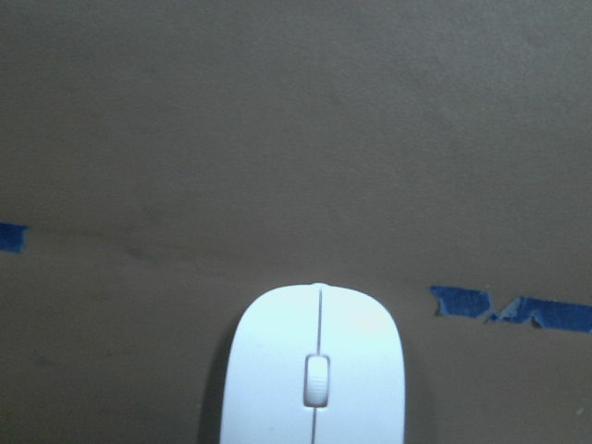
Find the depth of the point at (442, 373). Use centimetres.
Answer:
15.2 centimetres
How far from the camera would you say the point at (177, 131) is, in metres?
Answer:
0.145 metres
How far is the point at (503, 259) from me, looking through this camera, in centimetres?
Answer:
14.7 centimetres
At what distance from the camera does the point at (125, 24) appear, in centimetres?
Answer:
14.2 centimetres
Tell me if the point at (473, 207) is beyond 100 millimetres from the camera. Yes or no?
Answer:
yes
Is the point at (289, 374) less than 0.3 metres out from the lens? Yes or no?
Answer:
yes
